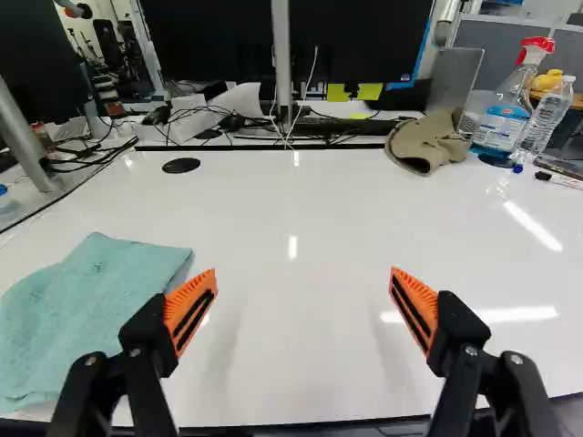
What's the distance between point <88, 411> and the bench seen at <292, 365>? 14.7 cm
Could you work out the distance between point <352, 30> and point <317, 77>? 13.8 cm
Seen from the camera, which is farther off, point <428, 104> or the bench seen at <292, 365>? Point <428, 104>
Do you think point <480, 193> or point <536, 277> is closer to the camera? Point <536, 277>
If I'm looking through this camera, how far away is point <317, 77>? 64.1 cm
